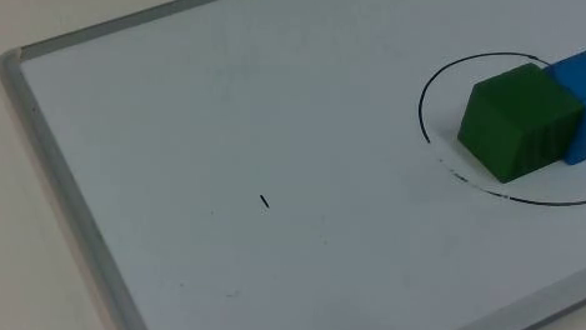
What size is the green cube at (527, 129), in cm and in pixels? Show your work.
True span ~ 7.4 cm
Endpoints: (480, 83), (557, 159)
Span in the image = sqrt((557 - 480)**2 + (159 - 83)**2) = 108 px
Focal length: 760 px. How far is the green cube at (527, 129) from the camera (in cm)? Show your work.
Distance = focal length * true span / span in the image = 760 * 7.4 / 108 = 52.1 cm
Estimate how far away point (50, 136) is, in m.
0.558
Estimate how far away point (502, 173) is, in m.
0.506
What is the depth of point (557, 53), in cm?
59.8
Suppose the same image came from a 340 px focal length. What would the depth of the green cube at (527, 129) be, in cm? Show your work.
Distance = focal length * true span / span in the image = 340 * 7.4 / 108 = 23.3 cm
